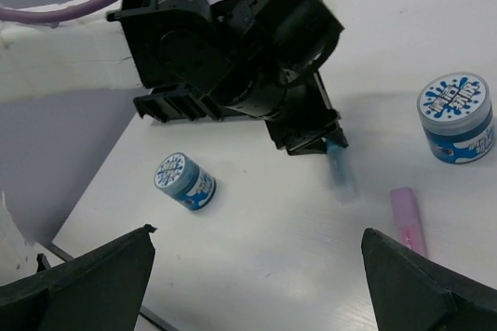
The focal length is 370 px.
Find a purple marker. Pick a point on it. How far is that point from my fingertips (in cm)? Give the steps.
Where the fingertips would meet: at (256, 237), depth ~ 14.9 cm
Purple marker: at (406, 212), depth ~ 36.9 cm
Ahead = object depth - fingertip depth = 36.9 - 14.9 = 22.0 cm
Right of the fingertips ~ 14.3 cm
Down from the fingertips ~ 0.3 cm
Total distance = sqrt(ahead**2 + right**2 + down**2) = sqrt(22.0**2 + 14.3**2 + 0.3**2) = 26.2 cm
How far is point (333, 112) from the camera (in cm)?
37.8
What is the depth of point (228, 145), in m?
0.608
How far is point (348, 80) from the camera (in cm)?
53.7
